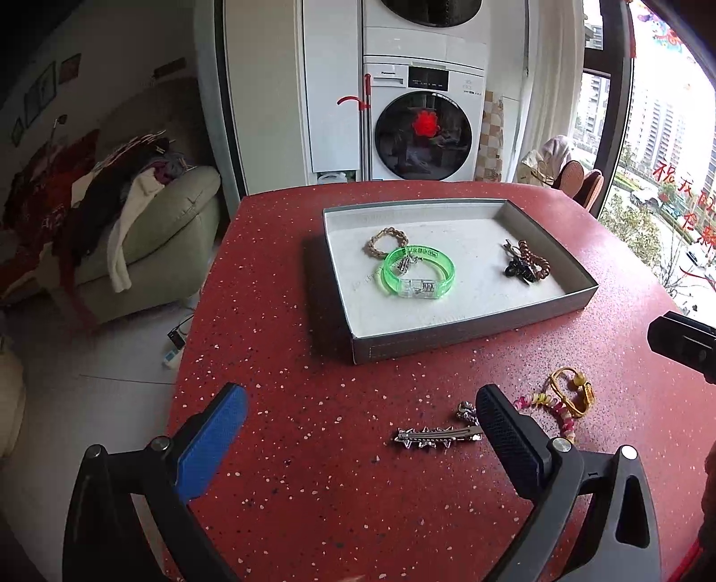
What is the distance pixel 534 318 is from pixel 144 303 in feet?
3.910

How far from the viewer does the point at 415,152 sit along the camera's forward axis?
3.893 feet

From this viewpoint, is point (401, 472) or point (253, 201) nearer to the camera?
point (401, 472)

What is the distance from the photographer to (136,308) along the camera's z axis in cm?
84.4

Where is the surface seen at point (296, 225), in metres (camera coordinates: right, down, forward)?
(-0.093, -0.115, 0.378)

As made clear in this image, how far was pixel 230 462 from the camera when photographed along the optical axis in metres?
0.161

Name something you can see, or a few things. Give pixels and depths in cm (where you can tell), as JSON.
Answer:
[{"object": "translucent green plastic bangle", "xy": [419, 271]}, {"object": "grey shallow cardboard tray", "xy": [471, 302], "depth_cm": 25.9}, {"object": "spiked silver metal hair clip", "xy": [436, 437], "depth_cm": 16.8}]

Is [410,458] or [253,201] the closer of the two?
[410,458]

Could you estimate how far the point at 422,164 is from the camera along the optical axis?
123.2 cm

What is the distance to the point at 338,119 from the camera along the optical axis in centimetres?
107.5

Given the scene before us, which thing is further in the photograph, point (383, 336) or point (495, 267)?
point (495, 267)

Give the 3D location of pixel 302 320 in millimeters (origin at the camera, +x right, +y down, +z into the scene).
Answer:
(-54, 14, 254)

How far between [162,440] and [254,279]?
0.255 m

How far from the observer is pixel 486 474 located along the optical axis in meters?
0.151

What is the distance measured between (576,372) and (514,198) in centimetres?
40.5

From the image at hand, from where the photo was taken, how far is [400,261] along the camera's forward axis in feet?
0.947

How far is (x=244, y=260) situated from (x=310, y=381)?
0.200 m

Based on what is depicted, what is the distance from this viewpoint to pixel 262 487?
0.493 ft
